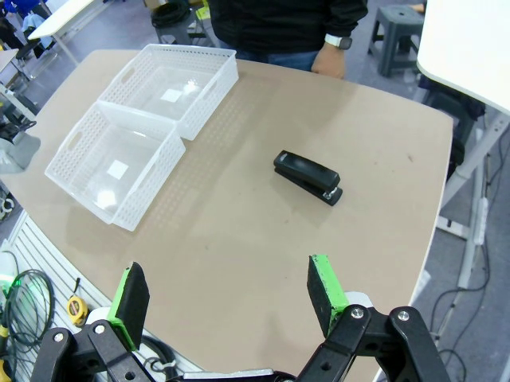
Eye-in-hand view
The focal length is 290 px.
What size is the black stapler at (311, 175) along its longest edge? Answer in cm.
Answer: 11.8cm
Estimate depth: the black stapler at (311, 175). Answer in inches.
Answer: 16.7in
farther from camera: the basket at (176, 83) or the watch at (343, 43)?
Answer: The basket
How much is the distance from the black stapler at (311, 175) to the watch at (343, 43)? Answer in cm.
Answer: 36.1cm
